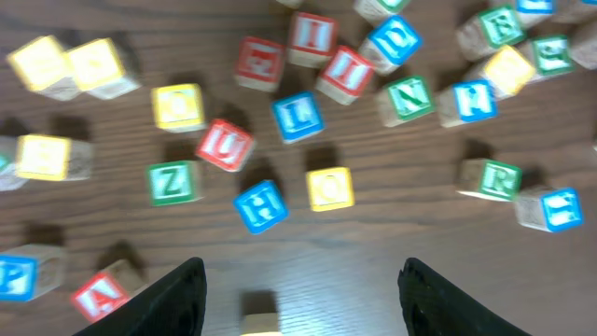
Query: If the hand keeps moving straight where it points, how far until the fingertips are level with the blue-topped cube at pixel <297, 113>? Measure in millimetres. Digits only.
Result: 150
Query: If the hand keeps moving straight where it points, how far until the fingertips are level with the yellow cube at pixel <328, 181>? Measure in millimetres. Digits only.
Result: 129
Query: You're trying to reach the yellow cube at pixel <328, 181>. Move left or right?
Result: right
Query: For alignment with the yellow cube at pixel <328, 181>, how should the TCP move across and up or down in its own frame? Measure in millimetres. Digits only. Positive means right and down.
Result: (21, 37)
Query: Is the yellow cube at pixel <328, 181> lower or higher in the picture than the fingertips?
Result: higher
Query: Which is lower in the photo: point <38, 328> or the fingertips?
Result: point <38, 328>
